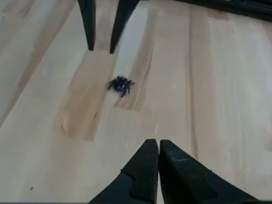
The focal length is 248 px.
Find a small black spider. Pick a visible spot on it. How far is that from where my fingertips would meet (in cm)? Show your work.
Where the fingertips would meet: at (162, 155), depth ~ 10.9 cm
Small black spider: at (120, 84), depth ~ 28.9 cm
Forward = object depth - fingertip depth = 28.9 - 10.9 = 18.0 cm
Right of the fingertips ~ -3.2 cm
Down from the fingertips ~ -5.2 cm
Straight-line distance = sqrt(forward**2 + right**2 + down**2) = sqrt(18.0**2 + (-3.2)**2 + (-5.2)**2) = 19.0 cm
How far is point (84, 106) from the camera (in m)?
0.259
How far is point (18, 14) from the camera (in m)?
0.347
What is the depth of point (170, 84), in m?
0.304
